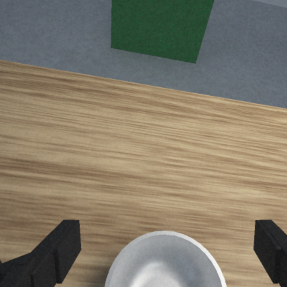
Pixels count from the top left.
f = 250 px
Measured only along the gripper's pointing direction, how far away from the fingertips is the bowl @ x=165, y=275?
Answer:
about 4.3 cm
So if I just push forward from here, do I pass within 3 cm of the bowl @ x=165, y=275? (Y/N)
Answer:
N
